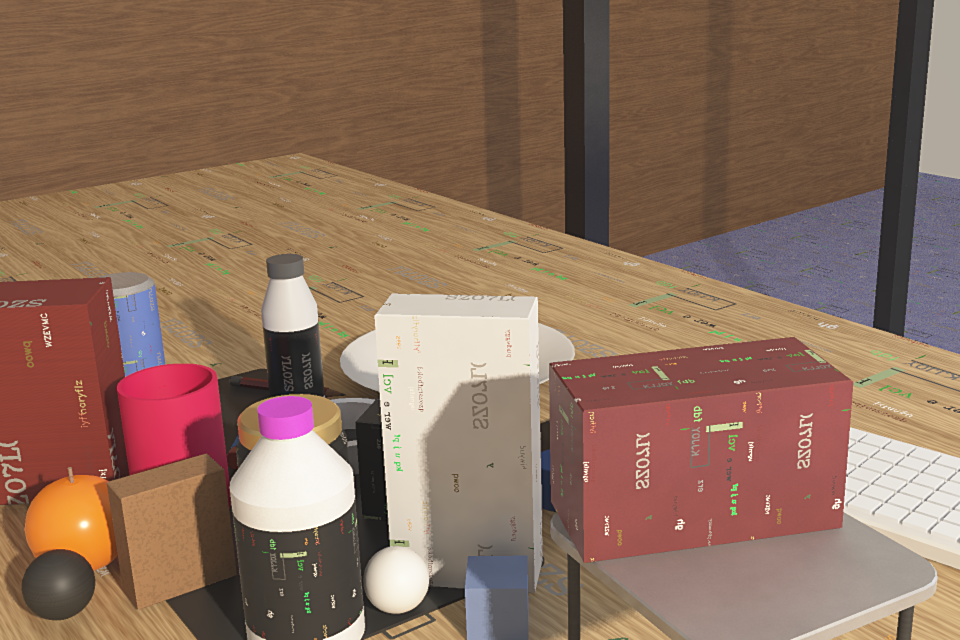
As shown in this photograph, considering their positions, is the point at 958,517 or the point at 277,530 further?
the point at 958,517

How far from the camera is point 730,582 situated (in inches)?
21.17

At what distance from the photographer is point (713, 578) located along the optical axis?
54.1cm

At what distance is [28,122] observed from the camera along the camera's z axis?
291.5 centimetres

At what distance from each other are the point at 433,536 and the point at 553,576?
85 millimetres

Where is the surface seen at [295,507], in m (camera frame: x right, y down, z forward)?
(-0.100, 0.101, 0.636)

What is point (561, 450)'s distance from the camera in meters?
0.579

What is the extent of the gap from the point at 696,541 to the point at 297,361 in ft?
1.583

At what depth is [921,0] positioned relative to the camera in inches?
92.42

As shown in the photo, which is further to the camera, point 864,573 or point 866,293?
point 866,293

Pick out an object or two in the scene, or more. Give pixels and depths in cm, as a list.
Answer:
- bottle [297, 531]: 64.1 cm
- ball [58, 584]: 70.4 cm

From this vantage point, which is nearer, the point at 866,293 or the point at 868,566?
the point at 868,566

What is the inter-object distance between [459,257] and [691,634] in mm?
967

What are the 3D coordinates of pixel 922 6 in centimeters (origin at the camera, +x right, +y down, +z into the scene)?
(88.3, -62.6, 235.4)

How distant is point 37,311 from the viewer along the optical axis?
817 mm

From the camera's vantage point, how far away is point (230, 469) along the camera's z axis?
0.908 metres

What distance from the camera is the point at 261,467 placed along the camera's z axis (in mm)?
645

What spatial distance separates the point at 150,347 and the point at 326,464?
33.4 centimetres
